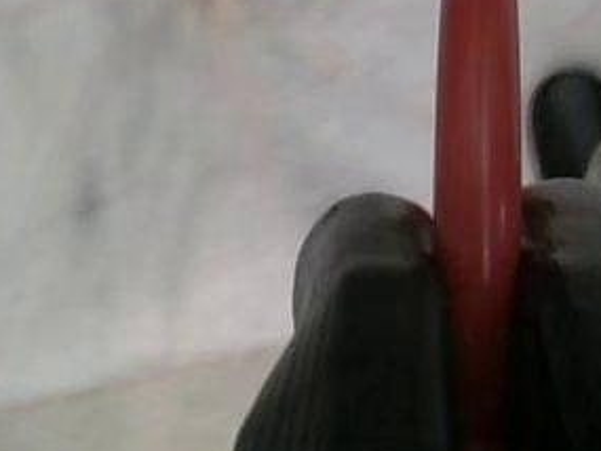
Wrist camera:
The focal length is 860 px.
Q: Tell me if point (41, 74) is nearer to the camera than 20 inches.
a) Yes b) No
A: b
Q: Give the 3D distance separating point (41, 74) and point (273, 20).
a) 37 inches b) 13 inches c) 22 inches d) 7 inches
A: d
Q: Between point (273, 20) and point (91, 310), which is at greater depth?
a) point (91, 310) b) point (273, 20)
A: a
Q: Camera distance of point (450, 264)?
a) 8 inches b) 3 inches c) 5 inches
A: b
